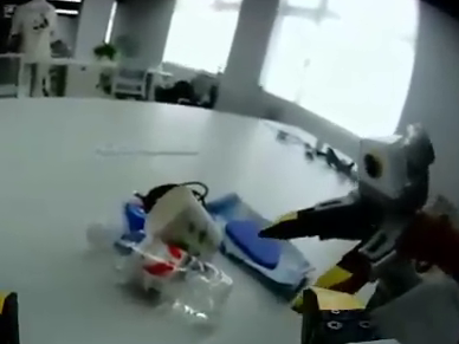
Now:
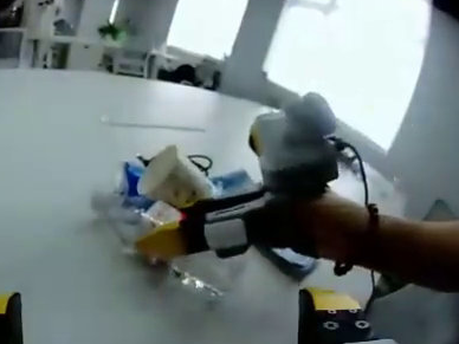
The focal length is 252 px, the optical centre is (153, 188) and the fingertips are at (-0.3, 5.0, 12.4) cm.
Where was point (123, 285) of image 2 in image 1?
[120, 308]
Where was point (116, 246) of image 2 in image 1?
[111, 274]
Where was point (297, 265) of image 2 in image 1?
[286, 284]
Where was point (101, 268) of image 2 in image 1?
[98, 294]
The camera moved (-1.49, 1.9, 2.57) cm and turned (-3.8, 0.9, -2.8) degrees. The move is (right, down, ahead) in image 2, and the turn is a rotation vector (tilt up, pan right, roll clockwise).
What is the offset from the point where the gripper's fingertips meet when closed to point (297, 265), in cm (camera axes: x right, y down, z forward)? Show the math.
In image 1: (286, 284)
Lens distortion: too large to triangulate
Depth by eye ≈ 27.6 cm
Right of the camera ≈ 18.6 cm
Down from the camera ≈ 9.9 cm
Offset = (right, down, depth) - fingertips = (18.6, 9.9, 27.6) - (-0.3, 5.0, 12.4) = (18.9, 4.9, 15.2) cm
Would the fingertips close on that exact spot? no
